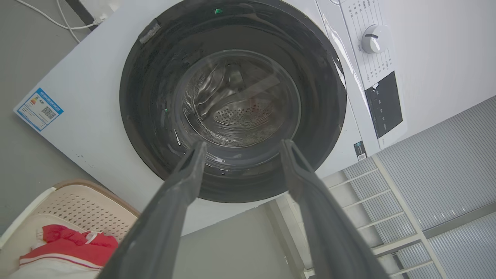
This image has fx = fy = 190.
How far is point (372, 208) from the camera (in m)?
1.855
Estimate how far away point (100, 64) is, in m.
0.391
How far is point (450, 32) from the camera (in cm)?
41.3
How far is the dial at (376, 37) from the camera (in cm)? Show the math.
Real size: about 5.5 cm
Opposite edges: (376, 24), (376, 53)
Size in pixels = 53 - 24 = 29 px
Distance = focal length * real size / size in pixels = 190 * 5.5 / 29 = 36.0 cm
